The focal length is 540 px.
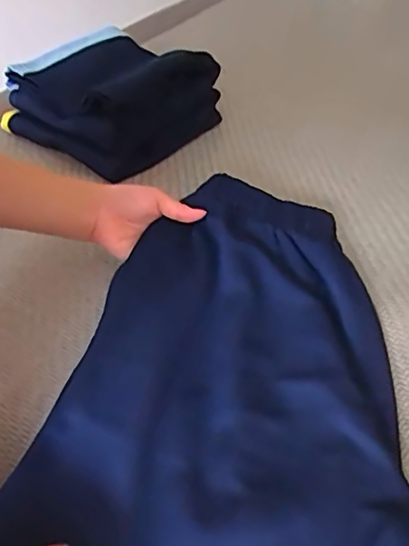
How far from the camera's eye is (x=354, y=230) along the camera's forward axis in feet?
1.99

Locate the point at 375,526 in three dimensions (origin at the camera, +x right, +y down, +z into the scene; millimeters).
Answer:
(109, 162, 338)

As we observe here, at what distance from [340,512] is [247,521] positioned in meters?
0.06

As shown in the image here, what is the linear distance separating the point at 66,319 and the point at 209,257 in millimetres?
156

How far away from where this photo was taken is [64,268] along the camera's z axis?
0.57 metres

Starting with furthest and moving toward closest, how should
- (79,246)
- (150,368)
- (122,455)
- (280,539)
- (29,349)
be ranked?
1. (79,246)
2. (29,349)
3. (150,368)
4. (122,455)
5. (280,539)

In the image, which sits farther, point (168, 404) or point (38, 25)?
point (38, 25)

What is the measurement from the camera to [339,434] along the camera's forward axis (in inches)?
15.81

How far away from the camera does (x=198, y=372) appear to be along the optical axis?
1.468 feet

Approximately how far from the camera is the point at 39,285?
547mm

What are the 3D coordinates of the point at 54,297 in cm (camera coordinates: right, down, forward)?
(-15.3, 2.5, 54.2)

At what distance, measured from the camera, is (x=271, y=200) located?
21.97 inches

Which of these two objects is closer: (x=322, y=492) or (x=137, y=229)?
(x=322, y=492)

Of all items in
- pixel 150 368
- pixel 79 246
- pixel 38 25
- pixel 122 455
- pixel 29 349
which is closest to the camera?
pixel 122 455

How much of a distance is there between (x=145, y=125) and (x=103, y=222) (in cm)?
18.0

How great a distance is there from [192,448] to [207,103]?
0.47 metres

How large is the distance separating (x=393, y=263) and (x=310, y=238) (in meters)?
0.10

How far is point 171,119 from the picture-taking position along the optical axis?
674 millimetres

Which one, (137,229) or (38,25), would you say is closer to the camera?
(137,229)

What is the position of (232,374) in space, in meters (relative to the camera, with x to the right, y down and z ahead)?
(0.023, 0.085, 0.447)

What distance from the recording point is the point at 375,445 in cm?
38.9

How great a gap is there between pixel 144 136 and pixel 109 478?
41.1 cm

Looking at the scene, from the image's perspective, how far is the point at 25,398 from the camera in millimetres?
469
